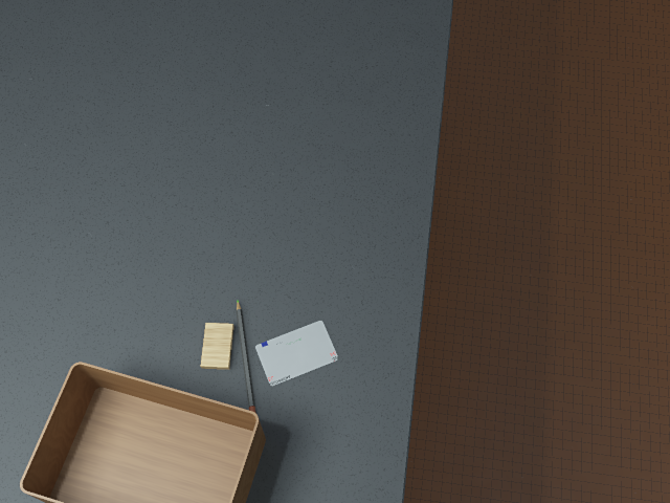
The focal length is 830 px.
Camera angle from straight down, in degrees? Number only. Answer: 25
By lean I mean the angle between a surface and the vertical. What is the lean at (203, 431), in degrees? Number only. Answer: 90
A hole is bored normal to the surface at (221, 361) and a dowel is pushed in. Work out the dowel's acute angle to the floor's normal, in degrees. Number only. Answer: 2
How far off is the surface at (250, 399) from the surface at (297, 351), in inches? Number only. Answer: 3.1
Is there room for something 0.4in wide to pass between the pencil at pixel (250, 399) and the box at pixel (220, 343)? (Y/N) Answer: N.
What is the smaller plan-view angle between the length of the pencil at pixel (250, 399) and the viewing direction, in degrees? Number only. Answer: 9
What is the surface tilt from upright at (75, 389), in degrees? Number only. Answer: 0
